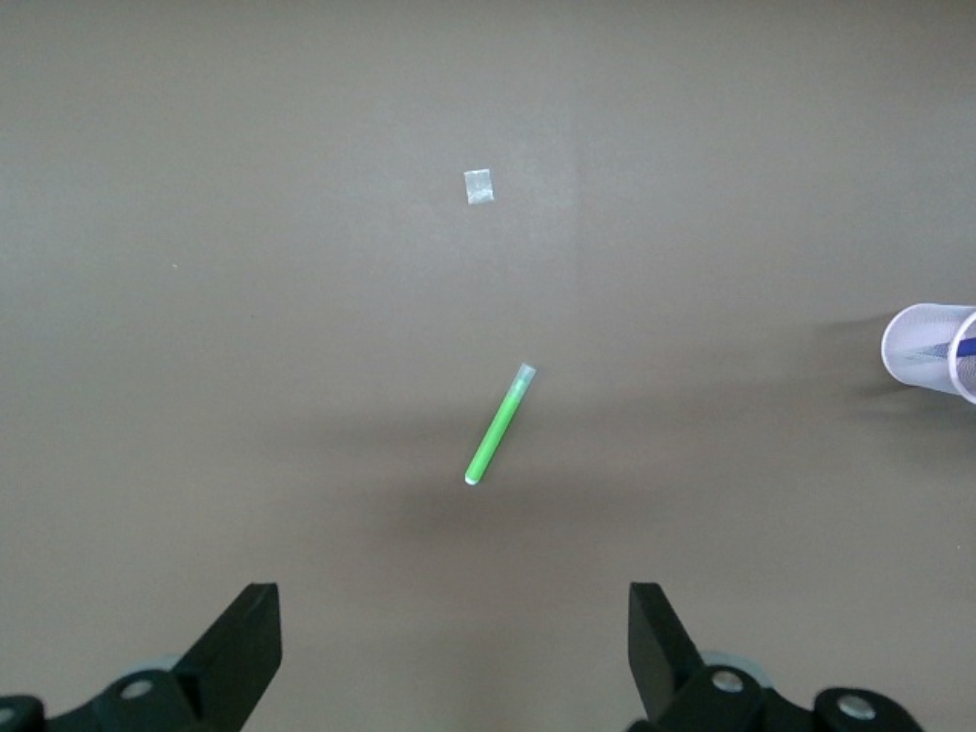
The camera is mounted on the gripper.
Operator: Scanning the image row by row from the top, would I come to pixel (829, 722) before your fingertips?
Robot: no
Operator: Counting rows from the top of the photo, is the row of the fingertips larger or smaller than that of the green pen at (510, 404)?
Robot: larger
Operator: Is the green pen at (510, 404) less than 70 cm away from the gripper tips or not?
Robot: yes
